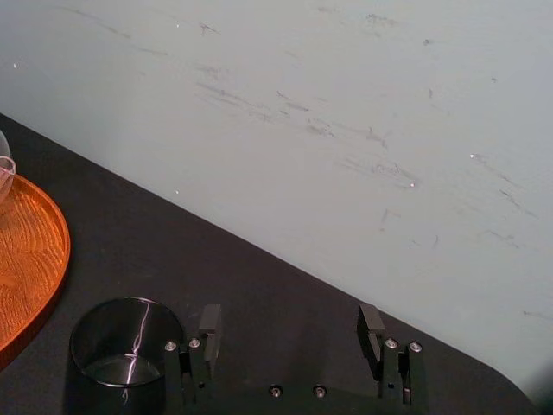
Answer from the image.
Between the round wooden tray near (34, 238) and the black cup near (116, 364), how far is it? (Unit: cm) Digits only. 16
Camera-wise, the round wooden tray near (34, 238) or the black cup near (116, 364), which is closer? black cup
